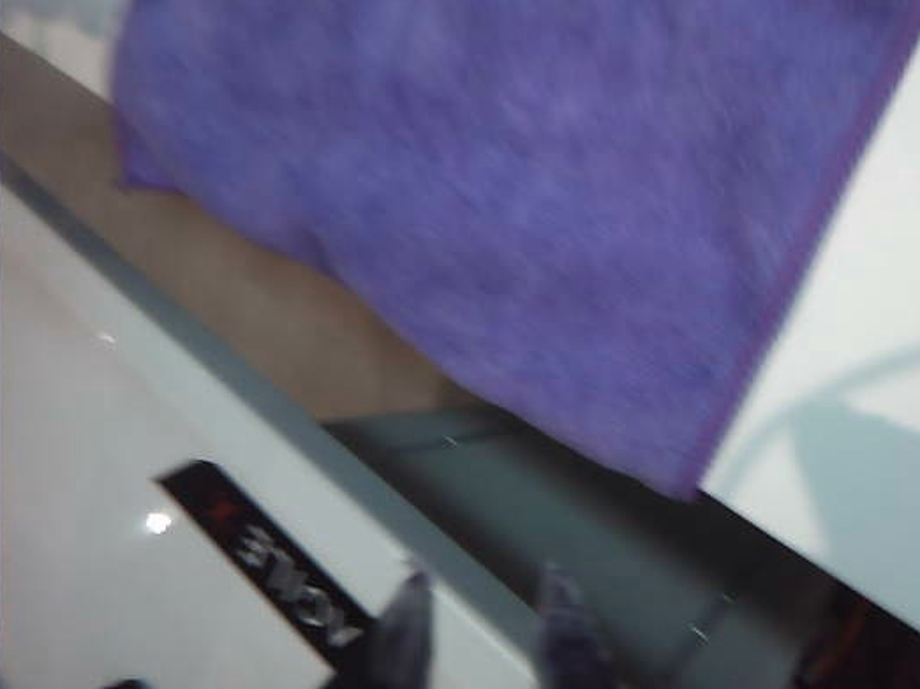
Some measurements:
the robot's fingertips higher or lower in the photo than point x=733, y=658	Higher.
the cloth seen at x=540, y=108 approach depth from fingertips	16 cm.
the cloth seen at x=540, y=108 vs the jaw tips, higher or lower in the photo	Higher.
